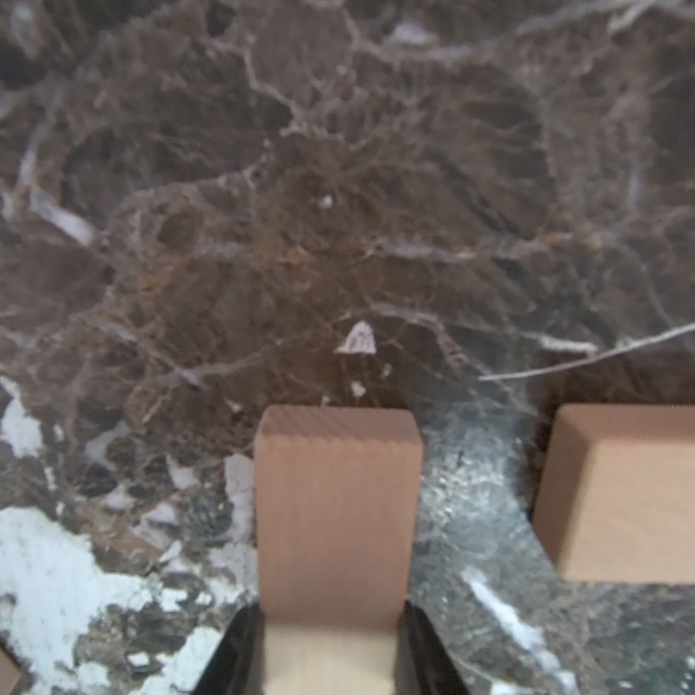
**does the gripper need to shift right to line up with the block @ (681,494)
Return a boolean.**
True

